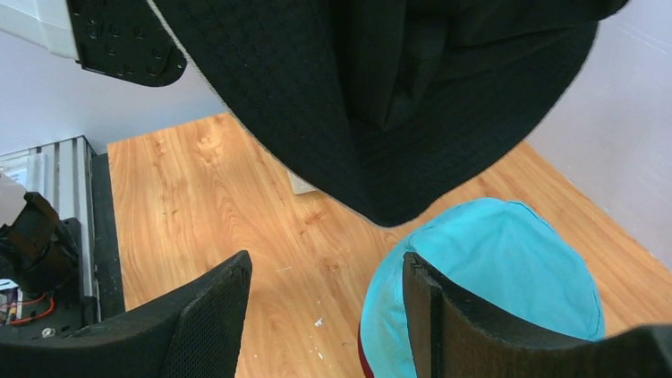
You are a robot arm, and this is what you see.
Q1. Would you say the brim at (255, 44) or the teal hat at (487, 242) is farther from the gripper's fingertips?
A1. the teal hat

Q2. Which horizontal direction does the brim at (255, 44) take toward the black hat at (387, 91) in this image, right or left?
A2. right

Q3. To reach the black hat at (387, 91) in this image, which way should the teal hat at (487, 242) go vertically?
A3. up

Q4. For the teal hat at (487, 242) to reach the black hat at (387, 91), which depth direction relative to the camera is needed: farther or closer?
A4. closer

